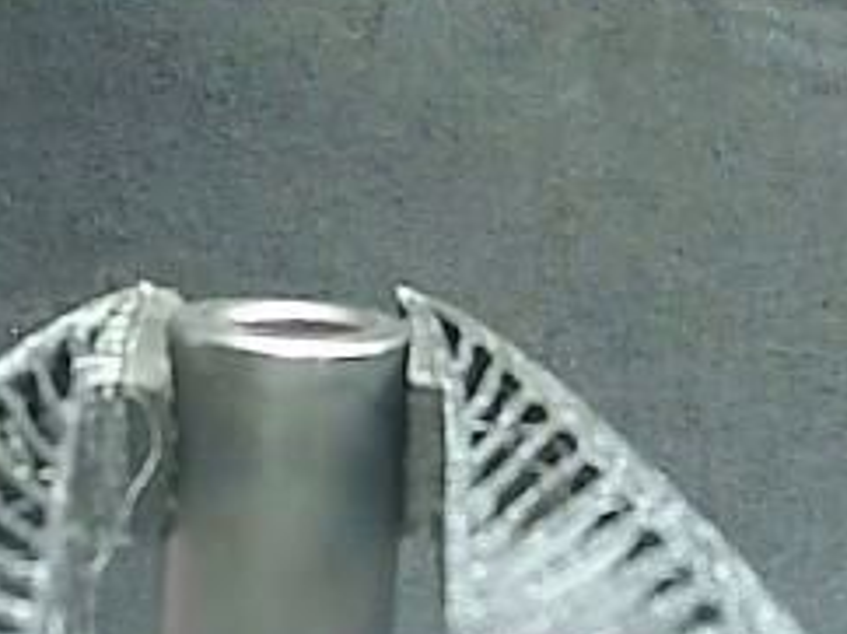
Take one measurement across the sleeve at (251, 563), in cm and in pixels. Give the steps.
True span ≈ 2.0 cm
Edges: (166, 560), (397, 570)
Span in the image = √((397 - 166)² + (570 - 560)²) = 231 px
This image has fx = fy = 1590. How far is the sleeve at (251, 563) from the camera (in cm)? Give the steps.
Distance from the camera = focal length · true span / span in the image = 1590 · 2.0 / 231 = 13.8 cm
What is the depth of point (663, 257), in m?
0.327
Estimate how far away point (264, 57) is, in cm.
32.2
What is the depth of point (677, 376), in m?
0.323
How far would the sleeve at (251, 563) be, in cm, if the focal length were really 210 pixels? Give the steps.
Distance from the camera = focal length · true span / span in the image = 210 · 2.0 / 231 = 1.8 cm
